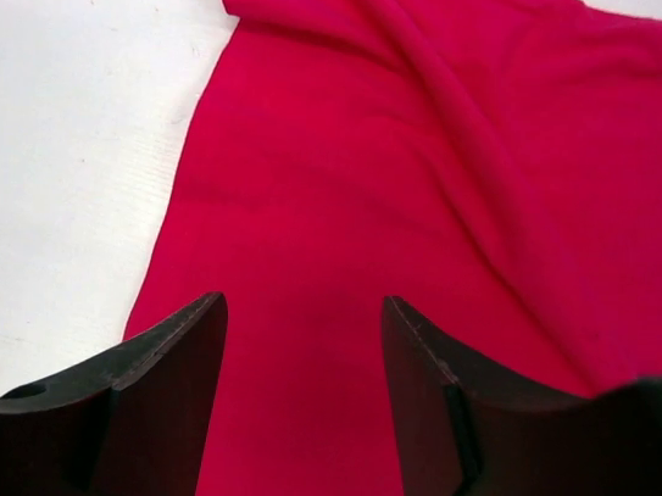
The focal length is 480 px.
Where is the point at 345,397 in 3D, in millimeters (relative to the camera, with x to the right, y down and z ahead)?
(8, 80, 253)

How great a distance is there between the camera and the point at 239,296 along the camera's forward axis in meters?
0.25

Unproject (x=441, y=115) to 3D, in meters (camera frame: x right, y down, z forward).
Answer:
(0.058, -0.070, 0.253)

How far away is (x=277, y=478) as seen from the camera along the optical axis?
250 mm

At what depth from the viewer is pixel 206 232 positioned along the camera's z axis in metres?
0.25

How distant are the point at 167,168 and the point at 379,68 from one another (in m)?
0.13

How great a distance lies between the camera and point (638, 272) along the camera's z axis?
0.862ft

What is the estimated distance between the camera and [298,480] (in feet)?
0.82

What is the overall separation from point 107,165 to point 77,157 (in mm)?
17

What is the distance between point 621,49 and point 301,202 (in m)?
0.20

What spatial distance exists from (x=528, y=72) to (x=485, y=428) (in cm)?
25.1

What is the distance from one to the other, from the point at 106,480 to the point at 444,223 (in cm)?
21.9

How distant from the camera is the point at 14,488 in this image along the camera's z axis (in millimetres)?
52

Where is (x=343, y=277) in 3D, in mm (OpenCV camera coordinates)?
(6, 16, 256)

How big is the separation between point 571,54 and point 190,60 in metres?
0.21

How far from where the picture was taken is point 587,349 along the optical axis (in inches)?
9.81

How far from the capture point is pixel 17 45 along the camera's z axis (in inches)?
10.08

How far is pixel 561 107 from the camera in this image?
26.4 centimetres
